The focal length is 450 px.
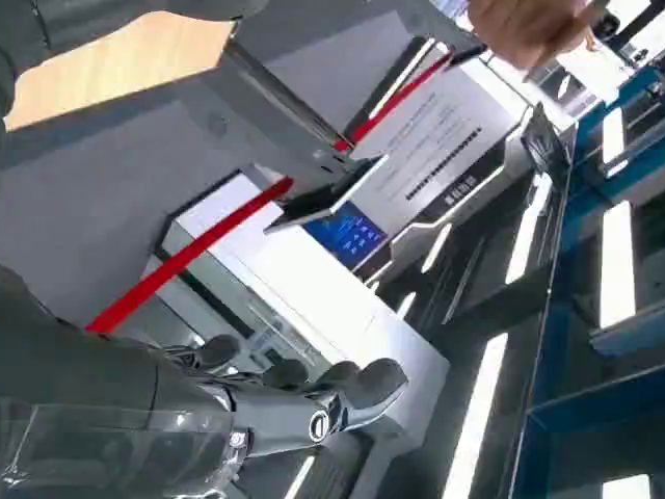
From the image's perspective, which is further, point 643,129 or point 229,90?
point 643,129

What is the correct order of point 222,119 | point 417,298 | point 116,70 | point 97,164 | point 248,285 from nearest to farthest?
point 116,70
point 222,119
point 97,164
point 248,285
point 417,298

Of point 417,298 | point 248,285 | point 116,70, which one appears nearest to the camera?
point 116,70

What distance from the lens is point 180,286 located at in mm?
3968

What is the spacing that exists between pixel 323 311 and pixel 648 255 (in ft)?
7.431

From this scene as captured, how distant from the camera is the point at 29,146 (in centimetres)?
162.8

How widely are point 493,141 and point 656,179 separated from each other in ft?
8.892

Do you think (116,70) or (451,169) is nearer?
(116,70)

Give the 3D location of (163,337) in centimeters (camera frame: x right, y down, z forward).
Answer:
(-166.0, 86.4, 428.2)

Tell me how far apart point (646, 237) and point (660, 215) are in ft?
0.639

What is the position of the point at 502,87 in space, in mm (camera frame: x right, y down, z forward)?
(2223, -2128, 6097)

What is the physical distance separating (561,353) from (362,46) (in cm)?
325.0

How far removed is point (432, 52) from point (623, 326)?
476.6cm

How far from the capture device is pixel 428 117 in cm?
651.2

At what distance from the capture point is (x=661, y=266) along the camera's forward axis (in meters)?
3.039

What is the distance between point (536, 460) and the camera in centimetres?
230.9

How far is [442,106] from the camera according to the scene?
6.405m

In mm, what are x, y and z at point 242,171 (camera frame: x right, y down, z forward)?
(-855, -741, 4204)

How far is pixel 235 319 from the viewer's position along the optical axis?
3.812 m

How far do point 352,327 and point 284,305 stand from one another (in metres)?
0.633

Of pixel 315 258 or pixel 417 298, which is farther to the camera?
pixel 417 298

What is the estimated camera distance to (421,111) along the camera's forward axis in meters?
6.519

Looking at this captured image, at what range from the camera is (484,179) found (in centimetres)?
631.0
